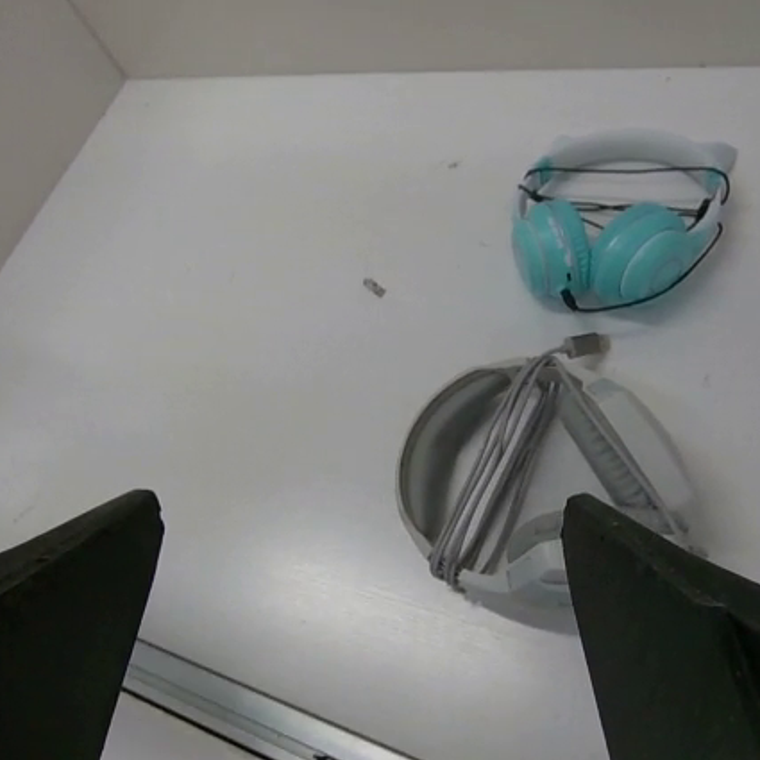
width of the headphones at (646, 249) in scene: 18 cm
